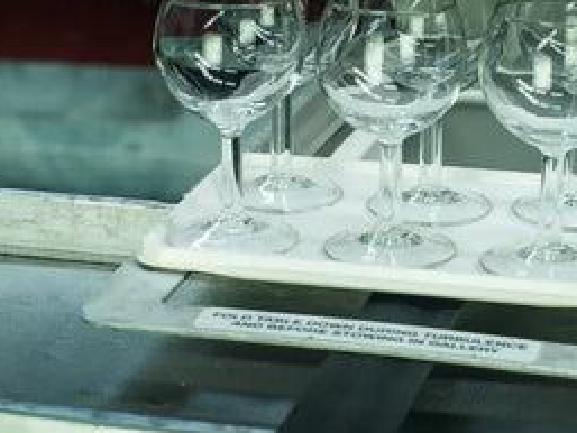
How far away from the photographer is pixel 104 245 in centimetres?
142

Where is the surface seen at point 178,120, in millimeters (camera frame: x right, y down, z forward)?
(-224, -197, 3623)

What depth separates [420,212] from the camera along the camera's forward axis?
131 centimetres

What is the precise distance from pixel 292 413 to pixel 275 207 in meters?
0.28

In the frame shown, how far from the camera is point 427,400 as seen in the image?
1154 mm

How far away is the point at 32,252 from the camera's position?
4.74 ft

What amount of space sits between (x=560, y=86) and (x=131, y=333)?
36 centimetres

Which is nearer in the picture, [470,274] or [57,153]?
[470,274]

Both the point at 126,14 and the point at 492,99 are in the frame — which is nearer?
the point at 492,99

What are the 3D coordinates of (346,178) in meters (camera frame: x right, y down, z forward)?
(0.05, -0.03, 1.40)

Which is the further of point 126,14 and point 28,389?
point 126,14

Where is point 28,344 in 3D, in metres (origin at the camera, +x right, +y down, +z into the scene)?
(-0.19, 0.09, 1.27)

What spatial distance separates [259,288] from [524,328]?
0.64ft

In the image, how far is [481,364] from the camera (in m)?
1.08

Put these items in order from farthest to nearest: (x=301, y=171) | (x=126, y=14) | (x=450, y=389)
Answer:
1. (x=126, y=14)
2. (x=301, y=171)
3. (x=450, y=389)

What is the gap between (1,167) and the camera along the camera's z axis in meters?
3.66

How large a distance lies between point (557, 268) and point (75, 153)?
2.55 meters

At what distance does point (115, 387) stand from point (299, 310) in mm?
144

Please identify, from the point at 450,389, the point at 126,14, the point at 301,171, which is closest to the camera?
the point at 450,389

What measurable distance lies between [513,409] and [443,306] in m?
0.09

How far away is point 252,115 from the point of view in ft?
4.15

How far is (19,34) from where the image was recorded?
3626 mm

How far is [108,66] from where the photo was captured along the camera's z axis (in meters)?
3.61
